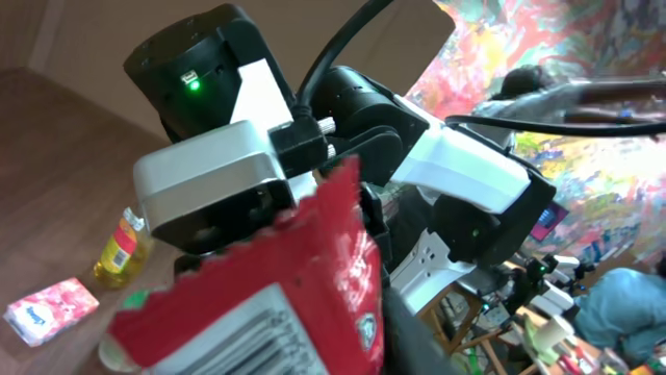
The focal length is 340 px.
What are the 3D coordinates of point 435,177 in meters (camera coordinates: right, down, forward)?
(0.083, -0.009, 0.276)

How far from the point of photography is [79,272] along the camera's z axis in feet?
1.568

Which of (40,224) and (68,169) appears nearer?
(40,224)

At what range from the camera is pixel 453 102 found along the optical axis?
227.0cm

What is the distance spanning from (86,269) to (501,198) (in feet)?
1.832

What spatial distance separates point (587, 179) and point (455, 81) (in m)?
1.222

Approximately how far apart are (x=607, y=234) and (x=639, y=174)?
0.519 m

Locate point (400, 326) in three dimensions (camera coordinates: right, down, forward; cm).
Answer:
(1.4, 2.9, 7.1)

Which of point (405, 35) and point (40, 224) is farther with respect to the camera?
point (405, 35)

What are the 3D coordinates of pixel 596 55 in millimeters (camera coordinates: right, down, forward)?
(1697, -853, 2150)

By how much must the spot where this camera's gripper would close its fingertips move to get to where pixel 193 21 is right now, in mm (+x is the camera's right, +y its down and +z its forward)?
(-70, -118, 74)

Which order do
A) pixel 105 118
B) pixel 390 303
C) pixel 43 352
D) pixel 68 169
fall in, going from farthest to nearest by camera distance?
pixel 105 118 > pixel 68 169 > pixel 43 352 > pixel 390 303

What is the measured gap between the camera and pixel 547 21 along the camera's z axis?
2.064 m

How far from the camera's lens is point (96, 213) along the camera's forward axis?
1.883ft

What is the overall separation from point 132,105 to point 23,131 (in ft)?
0.815

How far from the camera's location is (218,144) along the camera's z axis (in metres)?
0.094

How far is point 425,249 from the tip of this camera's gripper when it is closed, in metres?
0.347

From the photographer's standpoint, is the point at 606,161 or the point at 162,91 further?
the point at 606,161

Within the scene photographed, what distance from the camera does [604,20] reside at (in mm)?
2057

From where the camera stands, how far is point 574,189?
2431mm

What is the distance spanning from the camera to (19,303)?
38.9 centimetres

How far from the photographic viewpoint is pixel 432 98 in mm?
2253

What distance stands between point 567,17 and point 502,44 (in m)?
0.407

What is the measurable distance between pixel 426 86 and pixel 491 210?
2.041 m

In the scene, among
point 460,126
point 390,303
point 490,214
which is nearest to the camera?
point 390,303

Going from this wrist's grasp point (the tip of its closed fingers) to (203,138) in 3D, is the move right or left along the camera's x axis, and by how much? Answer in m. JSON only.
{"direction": "left", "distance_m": 0.036}

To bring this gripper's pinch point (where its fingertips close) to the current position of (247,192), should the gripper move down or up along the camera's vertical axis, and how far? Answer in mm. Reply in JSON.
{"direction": "up", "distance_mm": 33}
